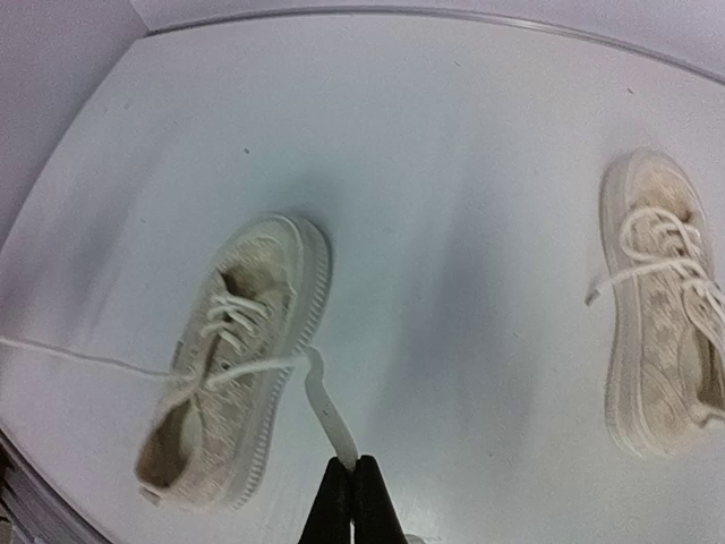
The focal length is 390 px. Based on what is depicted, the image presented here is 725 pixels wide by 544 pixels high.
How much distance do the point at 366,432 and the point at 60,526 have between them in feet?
1.17

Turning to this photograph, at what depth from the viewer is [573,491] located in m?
0.22

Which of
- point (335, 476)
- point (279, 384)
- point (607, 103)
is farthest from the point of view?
point (607, 103)

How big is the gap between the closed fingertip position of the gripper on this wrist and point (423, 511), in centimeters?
19.7

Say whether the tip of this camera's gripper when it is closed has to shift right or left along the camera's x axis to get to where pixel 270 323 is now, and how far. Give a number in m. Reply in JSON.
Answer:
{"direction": "left", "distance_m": 0.061}

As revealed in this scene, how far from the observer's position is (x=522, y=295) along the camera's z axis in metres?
0.28

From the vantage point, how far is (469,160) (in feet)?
1.11

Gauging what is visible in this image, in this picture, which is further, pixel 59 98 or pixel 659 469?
pixel 59 98

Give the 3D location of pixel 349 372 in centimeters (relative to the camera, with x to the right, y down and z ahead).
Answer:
(-0.4, 7.6, 29.2)

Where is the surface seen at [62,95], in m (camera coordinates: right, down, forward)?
(-0.538, -0.327, 0.530)

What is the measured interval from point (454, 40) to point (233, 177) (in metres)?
0.31

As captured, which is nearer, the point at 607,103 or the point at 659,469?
the point at 659,469

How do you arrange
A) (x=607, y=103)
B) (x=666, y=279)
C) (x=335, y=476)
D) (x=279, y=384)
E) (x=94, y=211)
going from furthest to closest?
(x=94, y=211)
(x=607, y=103)
(x=279, y=384)
(x=666, y=279)
(x=335, y=476)

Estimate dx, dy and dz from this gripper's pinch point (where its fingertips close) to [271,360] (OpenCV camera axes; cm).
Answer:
(-5.9, 0.9, 16.6)

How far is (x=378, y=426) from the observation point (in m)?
0.27

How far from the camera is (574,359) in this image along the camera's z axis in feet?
0.85

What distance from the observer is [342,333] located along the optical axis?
305mm

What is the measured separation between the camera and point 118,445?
0.30m

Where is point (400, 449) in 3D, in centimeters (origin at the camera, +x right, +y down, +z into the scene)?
(3.4, 12.8, 26.3)

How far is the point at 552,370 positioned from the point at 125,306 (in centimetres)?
40.2

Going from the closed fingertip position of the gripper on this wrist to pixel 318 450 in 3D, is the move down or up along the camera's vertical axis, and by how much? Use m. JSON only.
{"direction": "down", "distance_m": 0.083}

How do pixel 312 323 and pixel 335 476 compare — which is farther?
pixel 312 323

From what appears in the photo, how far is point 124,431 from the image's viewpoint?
1.016 feet

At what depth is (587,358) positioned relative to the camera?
256 mm

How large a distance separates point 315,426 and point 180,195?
28.5 centimetres

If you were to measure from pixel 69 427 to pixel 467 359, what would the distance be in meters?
0.41

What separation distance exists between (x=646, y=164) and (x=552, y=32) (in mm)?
262
